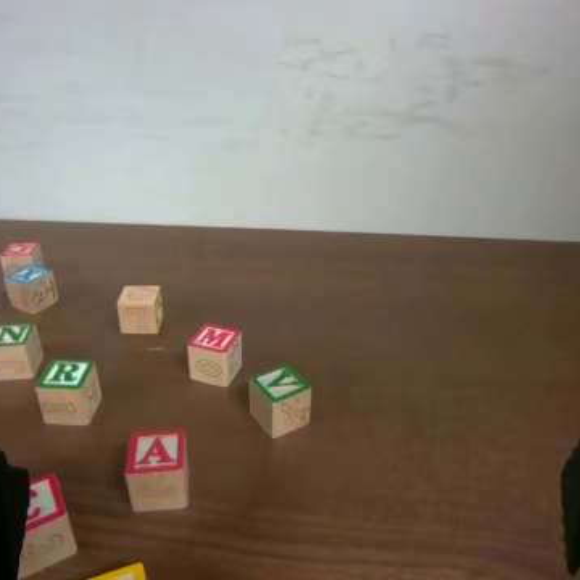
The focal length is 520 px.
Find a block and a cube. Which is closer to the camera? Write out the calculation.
Block: pixel (155, 461), depth ≈ 27.7 cm
Cube: pixel (281, 389), depth ≈ 32.9 cm
Depths: 27.7 < 32.9
Closer: block
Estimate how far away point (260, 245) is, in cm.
58.6
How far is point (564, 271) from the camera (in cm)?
54.1
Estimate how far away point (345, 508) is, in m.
0.289
